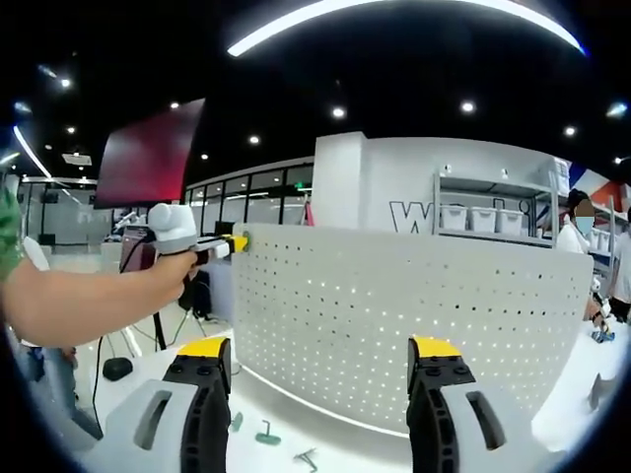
the point at column 206, row 205 to the point at column 475, row 157 depth separation = 3.01 metres
the point at column 463, row 228 to the point at column 192, row 145 depth separation = 1.23 metres
the point at column 300, row 205 to the point at column 465, row 151 depth separation = 1.80 metres
point-to-point distance the point at column 206, row 205–the point at column 465, row 151 = 5.82 metres
camera depth of the point at column 150, row 296 = 0.21 metres
Euclidean the point at column 150, row 296–the point at column 300, row 205 = 3.74 metres
